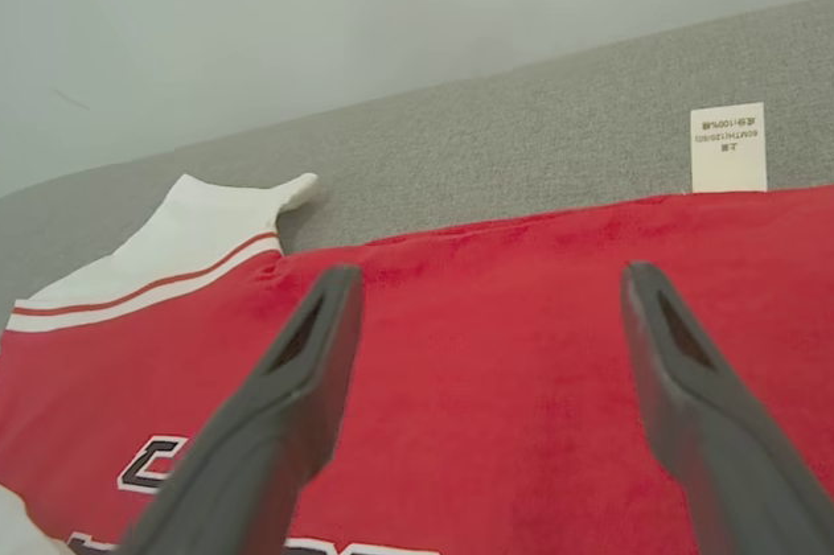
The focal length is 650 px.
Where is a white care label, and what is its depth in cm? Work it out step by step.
Location: (727, 128)
Endpoints: (726, 107), (730, 190)
Apparent span = sqrt((730 - 726)**2 + (190 - 107)**2) = 83 px
Real span ~ 2.9 cm
Distance from the camera = focal length * real span / apparent span = 650 * 2.9 / 83 = 22.7 cm
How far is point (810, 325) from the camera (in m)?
0.178
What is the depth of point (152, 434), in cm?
24.2
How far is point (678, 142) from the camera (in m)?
0.275
